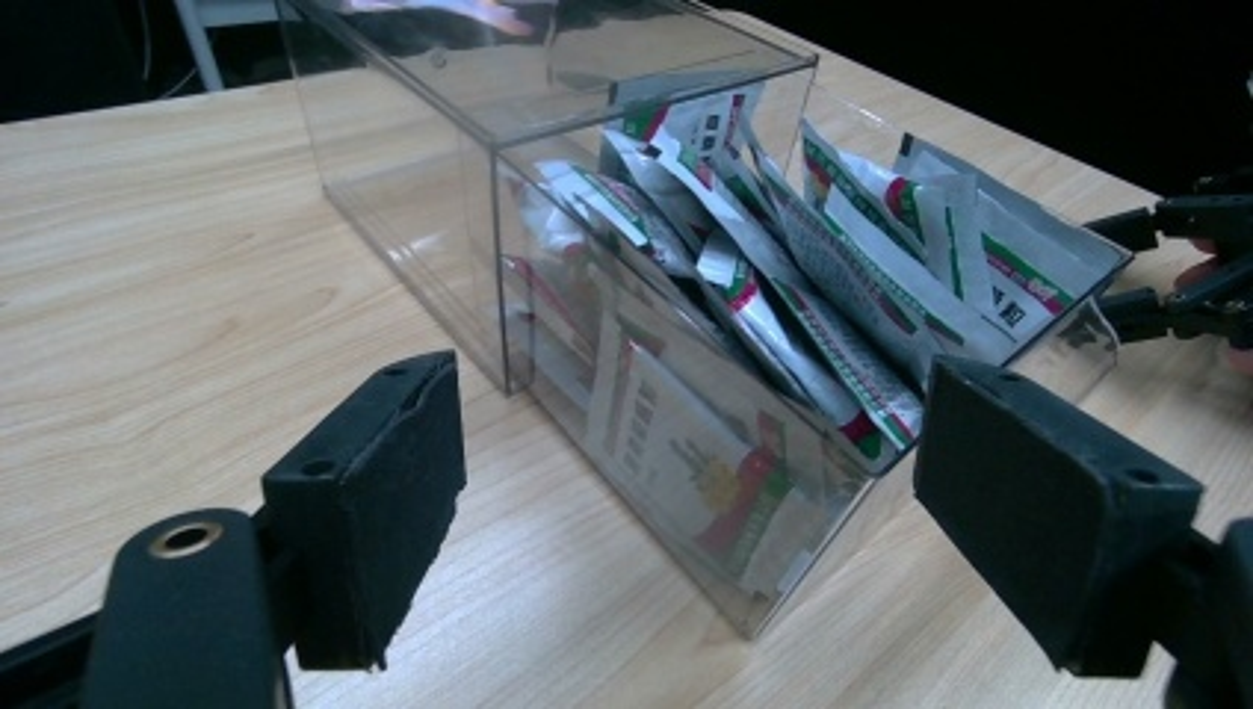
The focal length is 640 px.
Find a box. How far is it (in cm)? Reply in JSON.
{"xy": [462, 96], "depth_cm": 20.7}
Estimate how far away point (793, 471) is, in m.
0.147
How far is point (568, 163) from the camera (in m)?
0.225
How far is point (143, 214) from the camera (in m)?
0.322
